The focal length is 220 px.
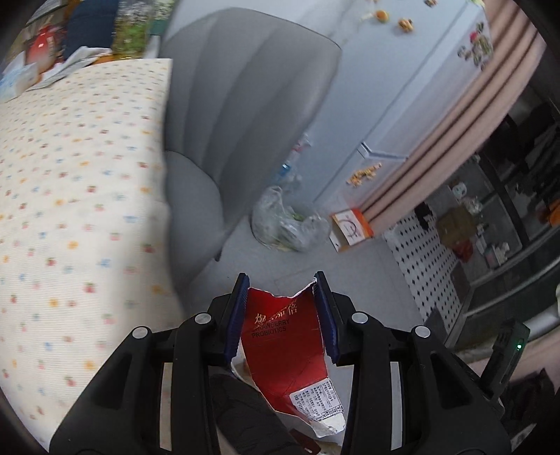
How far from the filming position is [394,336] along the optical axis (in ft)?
0.225

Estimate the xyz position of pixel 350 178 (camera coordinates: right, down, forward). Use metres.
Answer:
(0.315, -0.203, 0.911)

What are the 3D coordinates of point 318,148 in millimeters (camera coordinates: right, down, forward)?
(187, -367, 991)

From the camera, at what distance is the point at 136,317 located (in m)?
0.107

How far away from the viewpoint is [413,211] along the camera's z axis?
197.1 cm

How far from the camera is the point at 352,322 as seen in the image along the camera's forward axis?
2.92 inches

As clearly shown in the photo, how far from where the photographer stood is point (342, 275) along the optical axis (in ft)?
3.770

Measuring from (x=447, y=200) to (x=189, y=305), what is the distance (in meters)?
2.912

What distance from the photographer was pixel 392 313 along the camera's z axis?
45.11 inches

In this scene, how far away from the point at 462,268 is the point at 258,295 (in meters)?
3.051

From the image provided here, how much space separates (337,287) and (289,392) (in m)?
1.063

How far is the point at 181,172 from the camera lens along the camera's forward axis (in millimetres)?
547

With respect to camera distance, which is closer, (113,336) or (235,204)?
(113,336)

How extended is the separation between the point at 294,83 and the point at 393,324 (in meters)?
1.352

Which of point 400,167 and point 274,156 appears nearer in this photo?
point 274,156

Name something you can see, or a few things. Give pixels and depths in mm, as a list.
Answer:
- torn red wrapper (284,350): 108 mm
- grey chair (245,105): 432 mm

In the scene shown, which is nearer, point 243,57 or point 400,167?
point 243,57

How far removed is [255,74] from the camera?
1.310 feet
